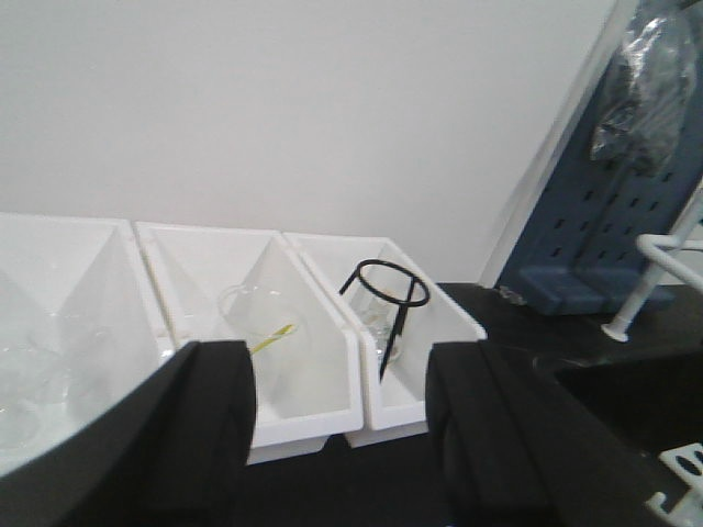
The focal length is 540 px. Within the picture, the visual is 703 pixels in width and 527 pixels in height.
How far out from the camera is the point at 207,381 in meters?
0.103

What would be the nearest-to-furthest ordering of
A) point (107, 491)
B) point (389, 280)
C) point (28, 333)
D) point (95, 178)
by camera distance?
point (107, 491) → point (28, 333) → point (95, 178) → point (389, 280)

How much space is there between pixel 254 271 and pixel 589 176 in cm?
57.8

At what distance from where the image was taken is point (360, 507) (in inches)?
17.78

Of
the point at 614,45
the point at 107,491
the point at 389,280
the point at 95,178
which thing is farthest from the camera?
the point at 614,45

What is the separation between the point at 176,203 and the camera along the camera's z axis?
0.596 m

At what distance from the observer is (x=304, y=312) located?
1.646 feet

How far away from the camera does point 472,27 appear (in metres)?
0.650

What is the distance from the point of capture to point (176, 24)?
503 millimetres

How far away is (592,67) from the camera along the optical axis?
2.488 feet

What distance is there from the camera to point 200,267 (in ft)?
1.841

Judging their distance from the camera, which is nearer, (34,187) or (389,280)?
(34,187)

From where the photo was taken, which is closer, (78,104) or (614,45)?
(78,104)

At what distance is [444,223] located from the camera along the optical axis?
2.655ft

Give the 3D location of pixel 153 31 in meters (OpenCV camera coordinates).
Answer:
(-0.160, -0.191, 0.497)

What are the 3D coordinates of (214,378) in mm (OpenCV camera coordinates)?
(-22, 26, 104)

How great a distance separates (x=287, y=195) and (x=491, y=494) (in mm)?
586

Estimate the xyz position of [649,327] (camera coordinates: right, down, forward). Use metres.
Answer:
(0.581, 0.156, 0.984)

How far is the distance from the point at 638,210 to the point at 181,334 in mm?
884

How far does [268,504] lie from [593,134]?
2.064 feet

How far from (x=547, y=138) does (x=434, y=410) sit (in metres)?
0.785

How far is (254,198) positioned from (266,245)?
0.242 ft

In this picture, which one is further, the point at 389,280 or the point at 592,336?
the point at 592,336
